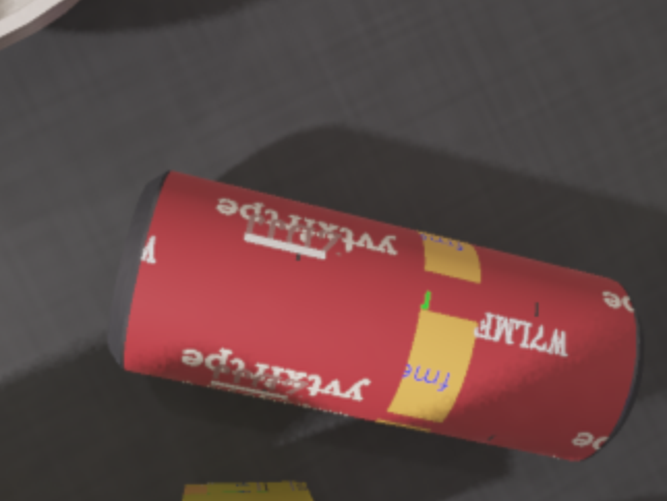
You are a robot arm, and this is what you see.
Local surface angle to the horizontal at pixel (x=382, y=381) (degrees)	33
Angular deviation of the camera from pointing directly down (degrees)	9
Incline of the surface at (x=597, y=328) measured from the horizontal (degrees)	23
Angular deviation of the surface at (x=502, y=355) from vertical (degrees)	87
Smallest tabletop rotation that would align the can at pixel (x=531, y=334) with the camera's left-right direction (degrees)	13
